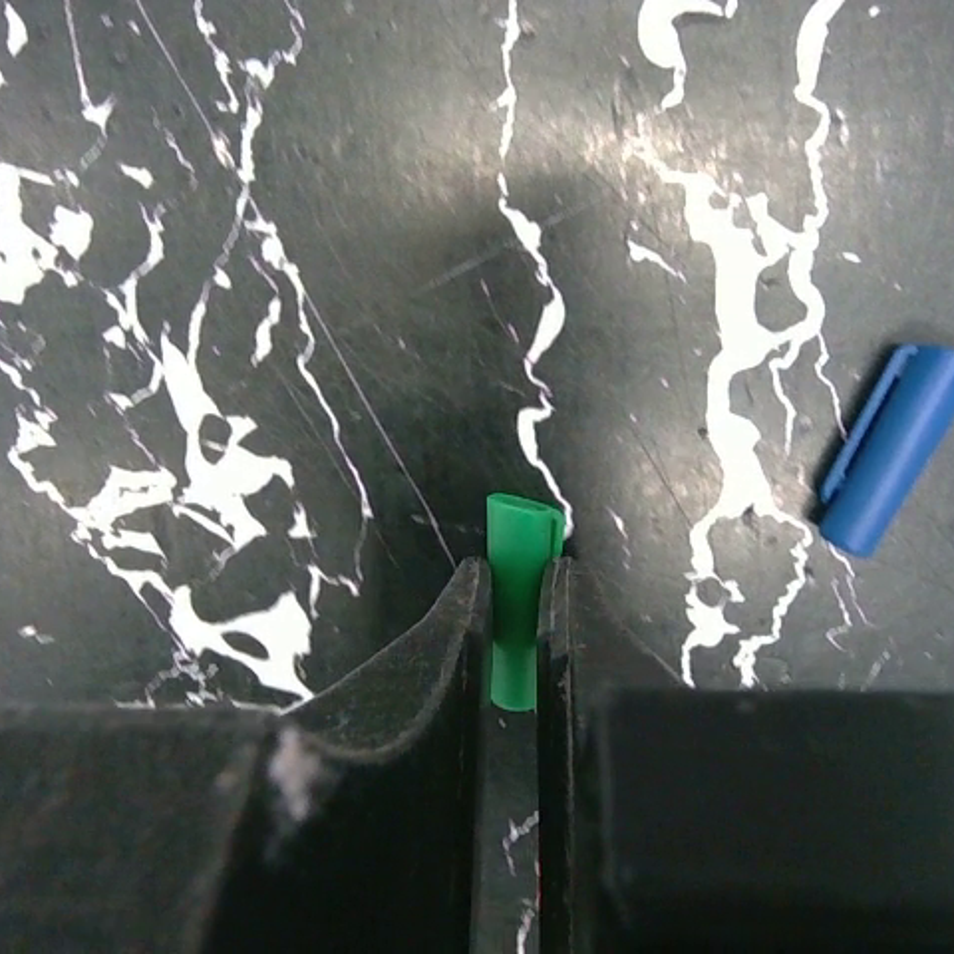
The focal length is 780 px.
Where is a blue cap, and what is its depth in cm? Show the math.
Pixel: (899, 448)
Endpoints: (830, 541), (946, 348)
Size in the image = sqrt((946 - 830)**2 + (541 - 348)**2) = 225 px
True size ~ 4.0 cm
Distance = focal length * true size / size in the image = 780 * 4.0 / 225 = 13.9 cm
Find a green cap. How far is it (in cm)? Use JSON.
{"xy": [521, 537], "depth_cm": 14.1}
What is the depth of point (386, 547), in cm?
15.2
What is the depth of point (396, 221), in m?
0.13
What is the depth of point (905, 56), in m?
0.13
